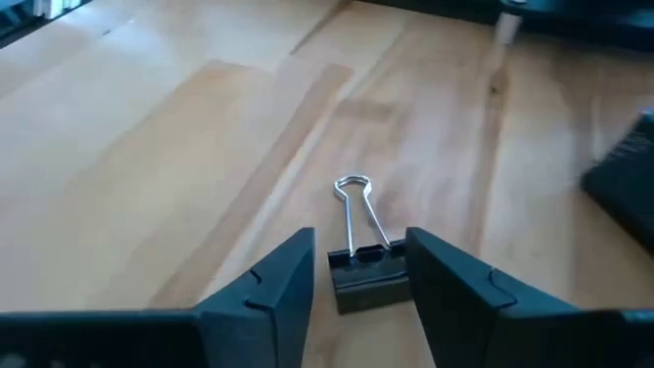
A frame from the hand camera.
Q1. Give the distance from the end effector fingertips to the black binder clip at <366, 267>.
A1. I estimate 9 mm.

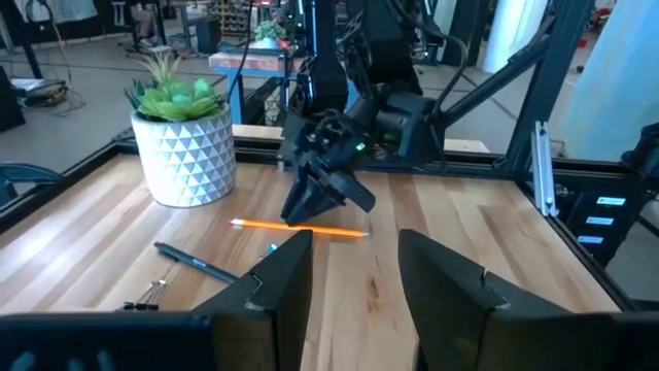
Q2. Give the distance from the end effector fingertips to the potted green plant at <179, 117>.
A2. I estimate 386 mm.

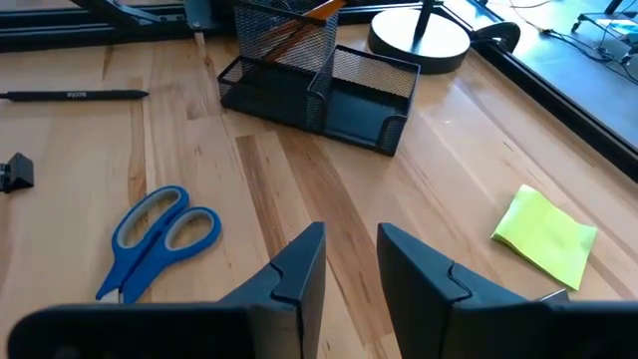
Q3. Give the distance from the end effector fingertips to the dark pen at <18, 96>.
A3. I estimate 427 mm.

